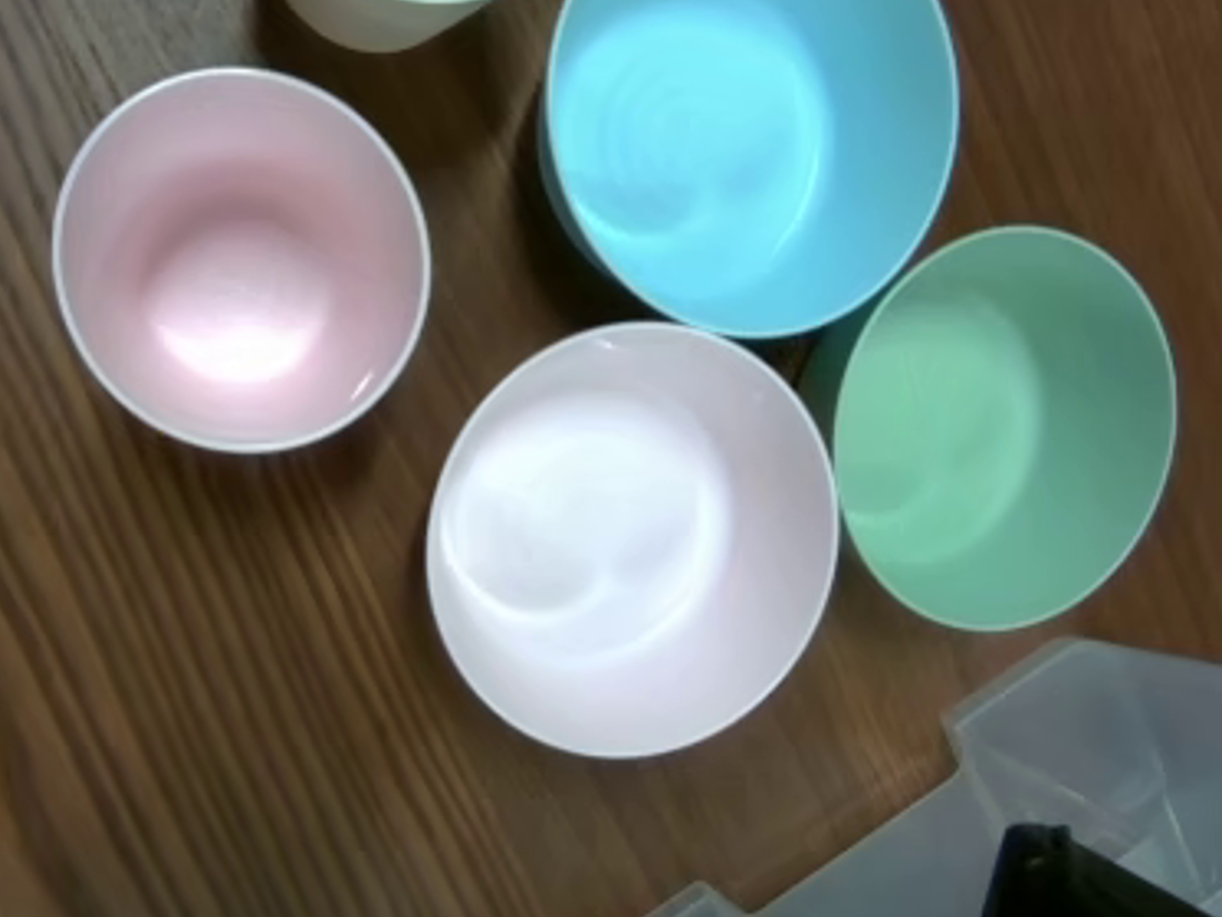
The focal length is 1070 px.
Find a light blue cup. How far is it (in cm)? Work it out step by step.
Position in the image: (753, 100)
Edge pixels: (546, 121), (957, 121)
Size in the image = 957 - 546 = 411 px
True size ≈ 11.4 cm
Depth = focal length × true size / size in the image = 1070 × 11.4 / 411 = 29.7 cm
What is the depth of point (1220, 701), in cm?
33.0
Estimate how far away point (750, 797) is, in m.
0.360
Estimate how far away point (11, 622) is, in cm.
29.6
